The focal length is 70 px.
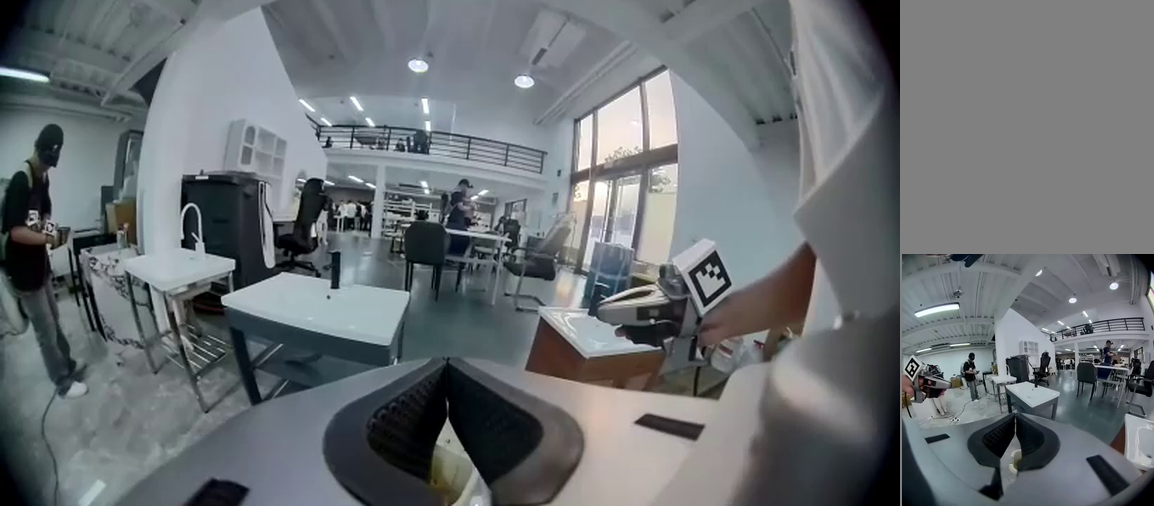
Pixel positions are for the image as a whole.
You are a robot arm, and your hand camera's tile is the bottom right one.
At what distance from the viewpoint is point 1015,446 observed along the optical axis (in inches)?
33.81

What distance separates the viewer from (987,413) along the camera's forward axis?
5.064 feet

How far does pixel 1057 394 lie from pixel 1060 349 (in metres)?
6.509

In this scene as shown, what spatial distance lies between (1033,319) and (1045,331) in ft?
5.307

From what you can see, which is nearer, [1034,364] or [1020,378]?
[1020,378]

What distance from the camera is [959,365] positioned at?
3.592 meters

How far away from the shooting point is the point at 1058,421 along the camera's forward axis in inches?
38.03

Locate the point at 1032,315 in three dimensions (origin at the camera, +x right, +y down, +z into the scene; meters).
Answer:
(0.509, -5.329, 5.025)

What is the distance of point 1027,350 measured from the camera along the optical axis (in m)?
3.267

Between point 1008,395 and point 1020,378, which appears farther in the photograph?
point 1020,378

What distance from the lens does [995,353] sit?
3.692 metres

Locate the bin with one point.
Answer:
[1013,460]

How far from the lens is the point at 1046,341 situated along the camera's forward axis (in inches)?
163.65

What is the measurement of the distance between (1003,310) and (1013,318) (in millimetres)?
1574

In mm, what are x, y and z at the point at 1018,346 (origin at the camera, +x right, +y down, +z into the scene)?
(-420, -1465, 3085)

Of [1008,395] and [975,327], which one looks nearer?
[1008,395]

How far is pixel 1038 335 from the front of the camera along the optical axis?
149.31 inches

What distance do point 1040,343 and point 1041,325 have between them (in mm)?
3612
